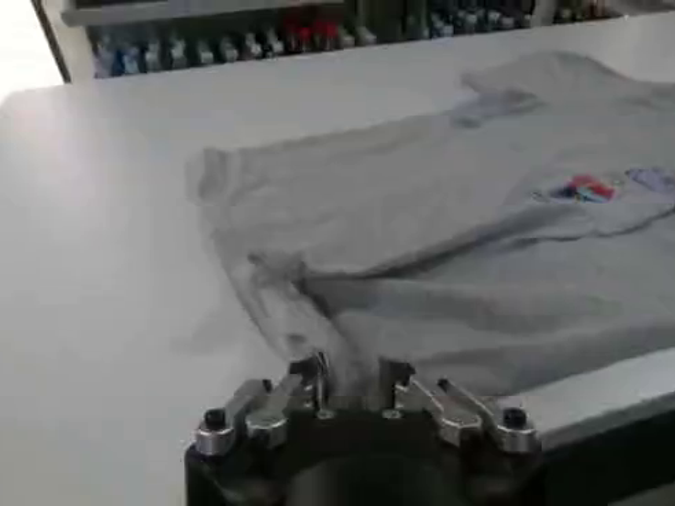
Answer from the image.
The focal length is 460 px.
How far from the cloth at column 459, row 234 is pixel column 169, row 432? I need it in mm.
226 mm.
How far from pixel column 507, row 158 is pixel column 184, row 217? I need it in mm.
293 mm.
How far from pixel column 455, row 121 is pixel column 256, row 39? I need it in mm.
1144 mm.
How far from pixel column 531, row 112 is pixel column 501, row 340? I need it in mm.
350 mm.
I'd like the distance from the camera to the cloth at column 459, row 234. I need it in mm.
328 mm.
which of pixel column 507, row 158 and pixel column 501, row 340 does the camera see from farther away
Pixel column 507, row 158.
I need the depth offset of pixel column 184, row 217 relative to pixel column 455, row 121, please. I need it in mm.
-110 mm.
